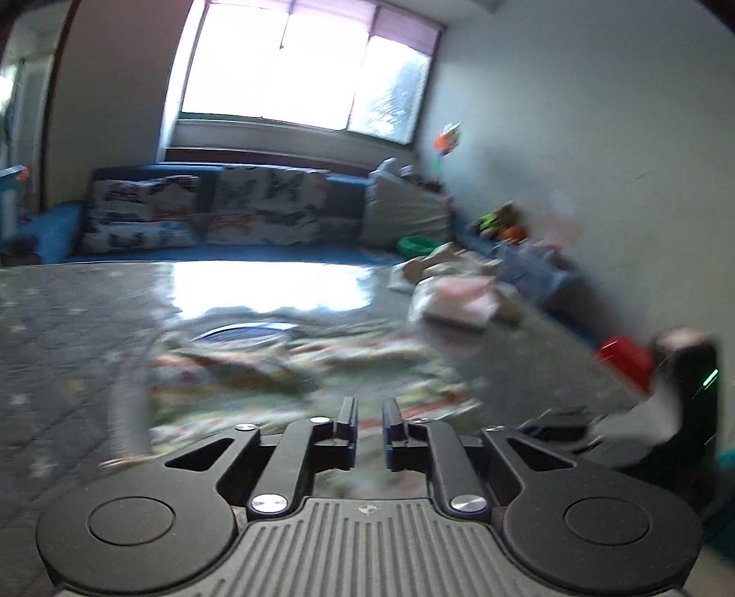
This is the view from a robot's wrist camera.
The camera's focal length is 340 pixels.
**What's the distance to the surface at (x=467, y=336) from the camera position (m)?**
around 0.52 meters

**How far from the patterned garment near (x=293, y=368) is the surface at (x=319, y=194) (m)?**
around 1.69 meters

**distance from camera to the surface at (x=319, y=93) (m)?**
around 2.34 meters

**Is the separation between the patterned garment near (x=293, y=368) and the camera under 0.6 meters? Answer yes or no.**
yes

